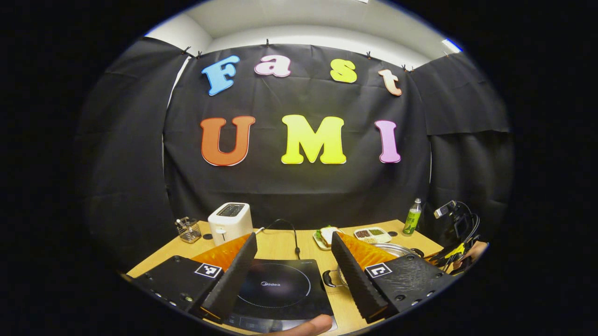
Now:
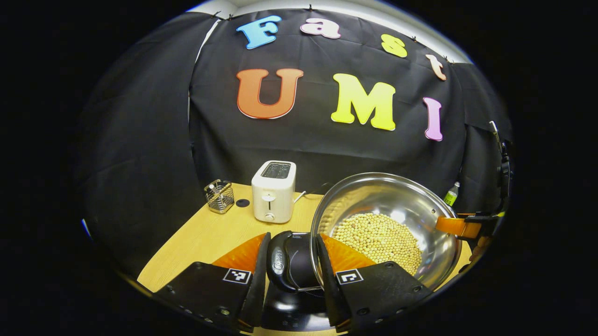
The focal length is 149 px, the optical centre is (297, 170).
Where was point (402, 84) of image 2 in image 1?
[351, 113]
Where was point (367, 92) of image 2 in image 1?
[314, 130]
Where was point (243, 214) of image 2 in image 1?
[207, 244]
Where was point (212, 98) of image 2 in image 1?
[182, 145]
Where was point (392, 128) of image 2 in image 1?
[343, 161]
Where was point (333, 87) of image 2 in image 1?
[282, 130]
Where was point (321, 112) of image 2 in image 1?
[272, 156]
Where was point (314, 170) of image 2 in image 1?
[269, 209]
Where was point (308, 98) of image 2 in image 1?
[259, 144]
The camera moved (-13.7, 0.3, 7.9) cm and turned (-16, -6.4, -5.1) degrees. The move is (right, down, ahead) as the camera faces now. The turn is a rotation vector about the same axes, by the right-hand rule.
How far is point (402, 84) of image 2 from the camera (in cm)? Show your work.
In image 1: (351, 113)
Lens distortion: too large to triangulate
Estimated depth ≈ 52.6 cm
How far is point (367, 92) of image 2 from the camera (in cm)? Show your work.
In image 1: (314, 130)
Lens distortion: too large to triangulate
Estimated depth ≈ 57.3 cm
